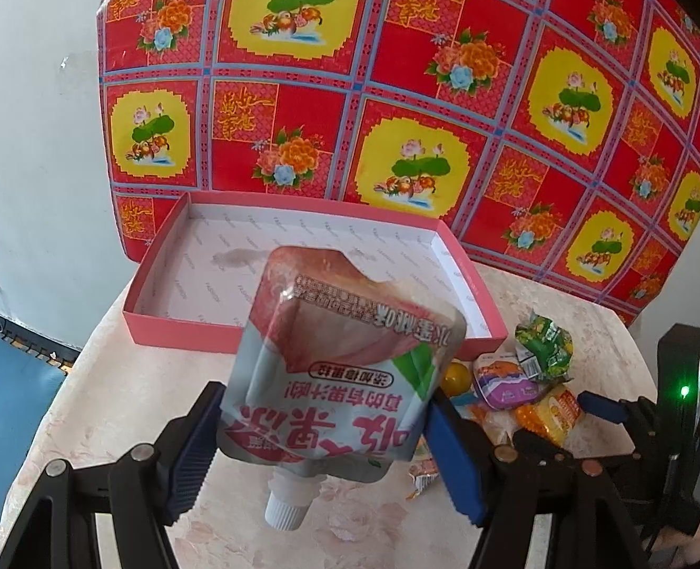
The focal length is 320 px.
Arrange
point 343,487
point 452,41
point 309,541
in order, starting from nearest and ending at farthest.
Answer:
point 309,541 → point 343,487 → point 452,41

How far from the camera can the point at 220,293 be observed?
224mm

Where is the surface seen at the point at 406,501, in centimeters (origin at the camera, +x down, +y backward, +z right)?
(11.7, -14.5, 3.3)

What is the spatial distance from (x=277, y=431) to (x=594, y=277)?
0.46 m

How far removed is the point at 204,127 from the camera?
10.52 inches

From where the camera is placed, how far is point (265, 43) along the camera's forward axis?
0.22 meters

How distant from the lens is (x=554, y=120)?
0.25m

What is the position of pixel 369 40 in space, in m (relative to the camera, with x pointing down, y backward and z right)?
(-0.209, -0.219, 0.022)

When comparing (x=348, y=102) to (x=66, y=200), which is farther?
(x=66, y=200)

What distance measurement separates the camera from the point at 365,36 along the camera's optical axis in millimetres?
216

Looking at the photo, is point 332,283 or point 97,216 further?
point 97,216

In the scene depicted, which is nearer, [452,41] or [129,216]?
[452,41]

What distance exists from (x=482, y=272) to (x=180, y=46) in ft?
1.28

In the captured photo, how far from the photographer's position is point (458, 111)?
10.12 inches

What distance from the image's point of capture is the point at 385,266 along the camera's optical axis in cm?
29.6

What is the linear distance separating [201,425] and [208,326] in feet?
0.33

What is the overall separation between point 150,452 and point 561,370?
24.5 cm

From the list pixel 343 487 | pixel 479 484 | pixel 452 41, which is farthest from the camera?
pixel 452 41

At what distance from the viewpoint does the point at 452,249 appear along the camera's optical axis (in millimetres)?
313

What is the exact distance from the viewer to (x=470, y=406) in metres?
0.20

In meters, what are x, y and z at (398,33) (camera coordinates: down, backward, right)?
(-0.215, -0.213, 0.046)

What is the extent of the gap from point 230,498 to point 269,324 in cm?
11.2

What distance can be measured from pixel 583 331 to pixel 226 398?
394 millimetres
